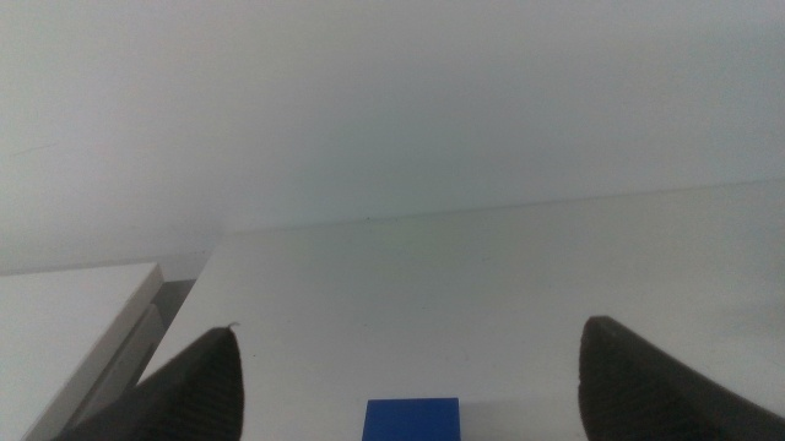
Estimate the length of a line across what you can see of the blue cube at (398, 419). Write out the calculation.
Actual size ≈ 5.0 cm
Edges: (364, 419), (459, 419)
Apparent size = 459 - 364 = 95 px
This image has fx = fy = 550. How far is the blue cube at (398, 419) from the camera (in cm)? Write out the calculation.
Distance = focal length · actual size / apparent size = 550 · 5.0 / 95 = 28.9 cm
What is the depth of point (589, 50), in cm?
56.5
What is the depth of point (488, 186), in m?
0.63
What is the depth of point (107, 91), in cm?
57.8
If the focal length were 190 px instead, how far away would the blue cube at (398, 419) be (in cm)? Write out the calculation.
Distance = focal length · actual size / apparent size = 190 · 5.0 / 95 = 10.0 cm
